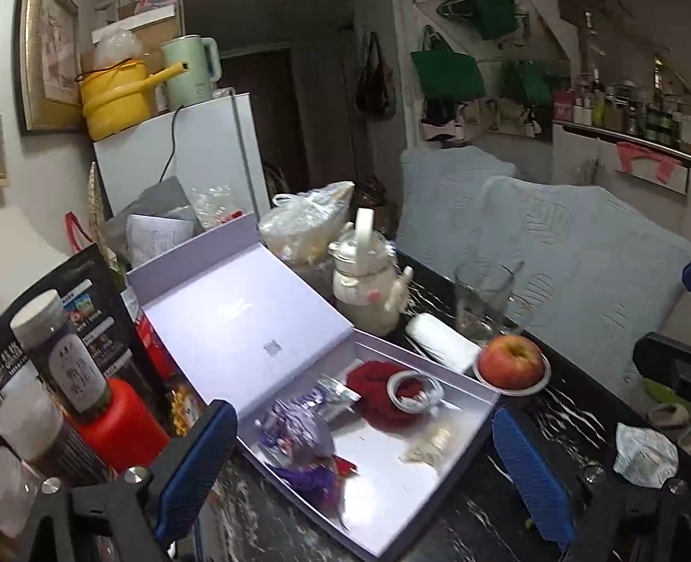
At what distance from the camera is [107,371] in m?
0.324

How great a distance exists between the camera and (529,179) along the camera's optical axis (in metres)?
1.954

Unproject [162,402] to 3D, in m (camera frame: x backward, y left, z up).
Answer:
(-0.396, 0.256, -0.162)

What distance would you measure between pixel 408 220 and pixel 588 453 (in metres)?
0.891

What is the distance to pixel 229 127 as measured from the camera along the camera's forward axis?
3.026ft

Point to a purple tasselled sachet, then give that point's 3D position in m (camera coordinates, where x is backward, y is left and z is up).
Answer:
(303, 432), at (-0.299, 0.041, -0.144)

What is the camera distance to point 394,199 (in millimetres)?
2508

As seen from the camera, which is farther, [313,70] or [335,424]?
[313,70]

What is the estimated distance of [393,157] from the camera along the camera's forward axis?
227.4 cm

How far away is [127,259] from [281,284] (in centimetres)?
35.2

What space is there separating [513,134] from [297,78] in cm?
250.2

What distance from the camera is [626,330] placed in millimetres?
407

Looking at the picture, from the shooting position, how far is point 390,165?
2352 mm

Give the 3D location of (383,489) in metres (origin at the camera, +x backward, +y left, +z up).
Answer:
(-0.302, -0.038, -0.216)

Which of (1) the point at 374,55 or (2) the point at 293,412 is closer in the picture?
(2) the point at 293,412

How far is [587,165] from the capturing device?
1260 millimetres

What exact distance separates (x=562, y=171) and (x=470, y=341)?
59.61 inches

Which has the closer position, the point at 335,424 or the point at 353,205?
the point at 335,424
